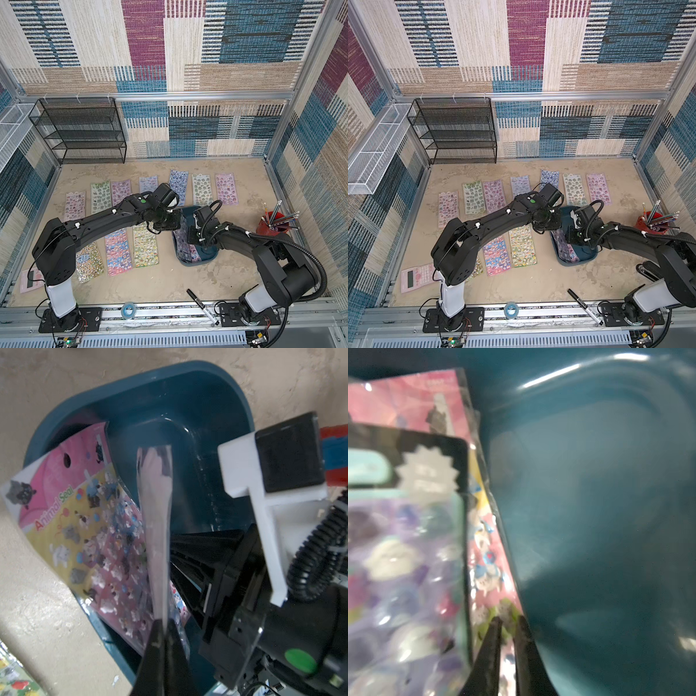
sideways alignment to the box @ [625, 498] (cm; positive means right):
4.6
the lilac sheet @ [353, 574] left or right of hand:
left
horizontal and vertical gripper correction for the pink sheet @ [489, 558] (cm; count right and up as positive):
-1.0, 2.6
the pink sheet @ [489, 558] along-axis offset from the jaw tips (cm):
1.9
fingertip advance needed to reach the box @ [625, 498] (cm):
1.1
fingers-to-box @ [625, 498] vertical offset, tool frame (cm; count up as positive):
6.0
